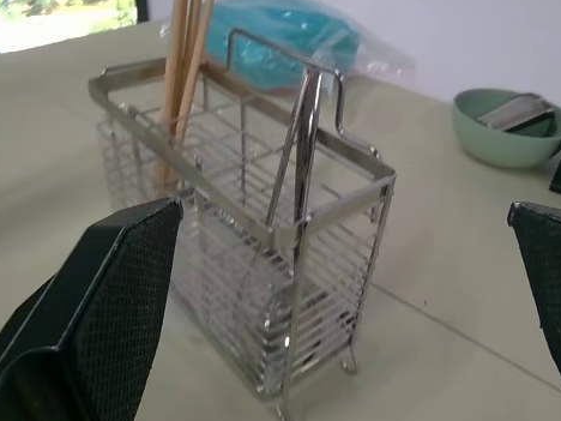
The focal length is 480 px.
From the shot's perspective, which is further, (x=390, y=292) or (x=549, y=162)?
(x=549, y=162)

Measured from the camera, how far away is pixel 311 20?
666 millimetres

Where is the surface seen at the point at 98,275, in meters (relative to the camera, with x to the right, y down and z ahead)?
(-0.025, 0.009, 0.066)

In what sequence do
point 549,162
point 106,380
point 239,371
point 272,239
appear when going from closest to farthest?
point 106,380 → point 272,239 → point 239,371 → point 549,162

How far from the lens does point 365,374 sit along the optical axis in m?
0.300

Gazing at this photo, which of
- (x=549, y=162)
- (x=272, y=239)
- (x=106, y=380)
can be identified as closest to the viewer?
(x=106, y=380)

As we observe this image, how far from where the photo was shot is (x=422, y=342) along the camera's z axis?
0.321m

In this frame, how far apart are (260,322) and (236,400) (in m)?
0.048

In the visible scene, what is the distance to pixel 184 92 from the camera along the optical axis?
336 millimetres

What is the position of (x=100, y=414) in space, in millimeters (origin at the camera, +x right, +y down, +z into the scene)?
(-24, 28, 65)

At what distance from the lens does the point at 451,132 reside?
1.905 ft

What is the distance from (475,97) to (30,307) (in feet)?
1.942

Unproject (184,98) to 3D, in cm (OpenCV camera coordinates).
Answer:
(-6.9, -8.0, 33.5)

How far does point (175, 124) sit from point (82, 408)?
29.1 centimetres

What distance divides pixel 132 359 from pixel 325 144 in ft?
0.638

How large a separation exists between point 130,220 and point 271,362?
0.217 m

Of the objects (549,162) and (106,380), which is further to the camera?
(549,162)

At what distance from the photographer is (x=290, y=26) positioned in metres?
0.644

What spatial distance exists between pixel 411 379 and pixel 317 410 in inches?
2.50

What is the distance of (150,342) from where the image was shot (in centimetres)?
8.2

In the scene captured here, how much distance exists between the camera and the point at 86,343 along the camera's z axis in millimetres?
61

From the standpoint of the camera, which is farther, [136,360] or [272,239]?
[272,239]

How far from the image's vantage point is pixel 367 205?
0.778ft
